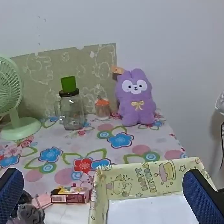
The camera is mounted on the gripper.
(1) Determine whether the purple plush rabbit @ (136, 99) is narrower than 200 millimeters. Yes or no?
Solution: yes
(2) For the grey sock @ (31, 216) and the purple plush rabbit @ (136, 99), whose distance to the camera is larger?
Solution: the purple plush rabbit
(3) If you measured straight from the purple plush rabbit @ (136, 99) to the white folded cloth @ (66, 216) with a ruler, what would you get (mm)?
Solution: about 468 millimeters
